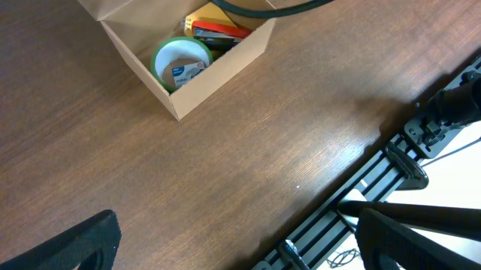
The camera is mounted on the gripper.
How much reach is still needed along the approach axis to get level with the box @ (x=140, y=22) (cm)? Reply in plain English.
Estimated 31.3 cm.
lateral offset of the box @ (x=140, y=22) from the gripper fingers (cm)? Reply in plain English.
14.4 cm left to line up with the box @ (x=140, y=22).
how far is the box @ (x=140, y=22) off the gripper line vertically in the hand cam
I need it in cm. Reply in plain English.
I'd say 6.6 cm up.
